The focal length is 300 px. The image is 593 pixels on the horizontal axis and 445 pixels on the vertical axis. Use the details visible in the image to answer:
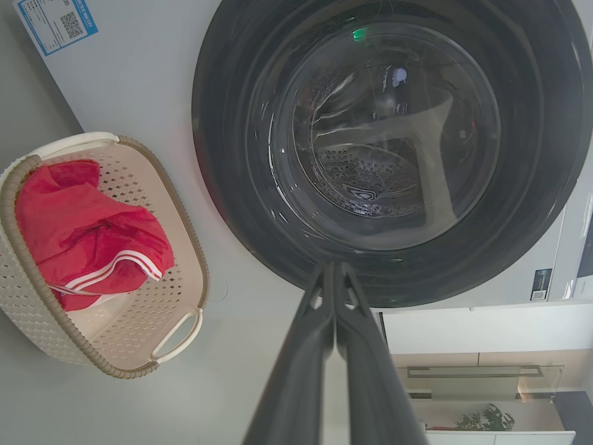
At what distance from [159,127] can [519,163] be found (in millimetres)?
367

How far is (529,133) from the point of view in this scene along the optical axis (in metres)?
0.26

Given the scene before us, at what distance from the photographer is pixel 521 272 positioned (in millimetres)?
348

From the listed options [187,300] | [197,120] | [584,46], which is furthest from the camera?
[187,300]

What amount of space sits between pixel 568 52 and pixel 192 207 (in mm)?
399

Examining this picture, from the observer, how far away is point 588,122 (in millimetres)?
228

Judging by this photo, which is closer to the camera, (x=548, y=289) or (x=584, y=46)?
(x=584, y=46)

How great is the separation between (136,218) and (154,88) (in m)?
0.13

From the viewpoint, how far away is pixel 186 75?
11.65 inches

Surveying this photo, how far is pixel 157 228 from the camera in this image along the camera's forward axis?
351 millimetres

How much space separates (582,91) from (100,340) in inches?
22.51

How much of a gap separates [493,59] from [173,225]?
0.37 meters

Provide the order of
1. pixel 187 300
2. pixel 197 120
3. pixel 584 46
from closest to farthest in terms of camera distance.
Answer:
pixel 584 46 → pixel 197 120 → pixel 187 300

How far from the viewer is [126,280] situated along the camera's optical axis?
1.106 feet

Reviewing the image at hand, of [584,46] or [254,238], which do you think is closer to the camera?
[584,46]

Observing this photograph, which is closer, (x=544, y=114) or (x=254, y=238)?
(x=544, y=114)

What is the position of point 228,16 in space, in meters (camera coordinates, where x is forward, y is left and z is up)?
(0.256, 0.057, 0.173)

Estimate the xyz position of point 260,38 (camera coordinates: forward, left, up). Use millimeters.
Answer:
(266, 32, 162)

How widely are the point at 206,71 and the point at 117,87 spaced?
100 mm

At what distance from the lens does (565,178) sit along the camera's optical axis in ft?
0.84

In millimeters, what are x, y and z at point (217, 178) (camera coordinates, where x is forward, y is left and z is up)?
(339, 85, 47)

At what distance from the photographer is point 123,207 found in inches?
12.87

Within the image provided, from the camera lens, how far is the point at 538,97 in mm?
239
